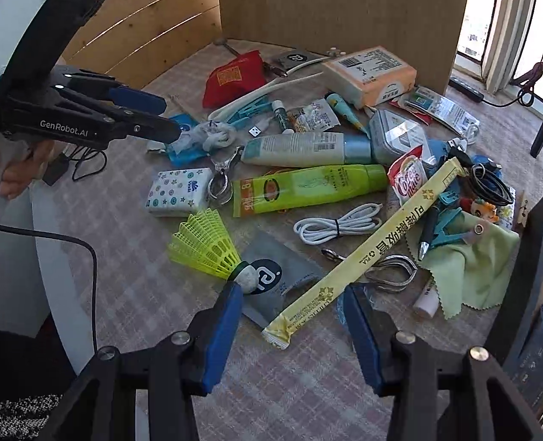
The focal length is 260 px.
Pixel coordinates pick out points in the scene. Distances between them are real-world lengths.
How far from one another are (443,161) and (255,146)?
22.3 cm

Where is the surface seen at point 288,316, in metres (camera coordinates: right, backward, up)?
(0.013, -0.200, -0.077)

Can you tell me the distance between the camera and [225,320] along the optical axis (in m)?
0.09

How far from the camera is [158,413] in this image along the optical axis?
0.154 feet

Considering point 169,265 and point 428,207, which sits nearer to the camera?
point 428,207

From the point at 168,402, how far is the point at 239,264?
0.588 ft

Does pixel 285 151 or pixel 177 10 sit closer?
pixel 285 151

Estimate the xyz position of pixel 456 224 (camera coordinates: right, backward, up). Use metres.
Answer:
(0.175, -0.205, -0.004)

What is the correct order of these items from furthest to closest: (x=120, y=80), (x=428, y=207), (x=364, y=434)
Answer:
(x=120, y=80) > (x=428, y=207) > (x=364, y=434)

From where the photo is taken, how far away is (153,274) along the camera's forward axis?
0.27m

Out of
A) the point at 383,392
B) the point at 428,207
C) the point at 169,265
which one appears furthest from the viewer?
the point at 169,265

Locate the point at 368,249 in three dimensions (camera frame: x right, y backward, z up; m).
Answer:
(0.080, -0.208, -0.024)

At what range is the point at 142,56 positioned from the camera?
47.2 centimetres

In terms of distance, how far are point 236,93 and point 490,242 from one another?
389 mm

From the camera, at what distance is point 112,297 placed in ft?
0.86

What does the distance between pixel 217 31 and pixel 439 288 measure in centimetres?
73.6

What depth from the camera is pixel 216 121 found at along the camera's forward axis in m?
0.33

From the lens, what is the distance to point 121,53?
17.11 inches

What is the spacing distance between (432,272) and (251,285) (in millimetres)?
158

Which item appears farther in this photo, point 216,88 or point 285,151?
point 216,88

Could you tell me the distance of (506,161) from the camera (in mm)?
245

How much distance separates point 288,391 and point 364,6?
51.6cm

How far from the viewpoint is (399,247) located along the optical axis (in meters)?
0.23
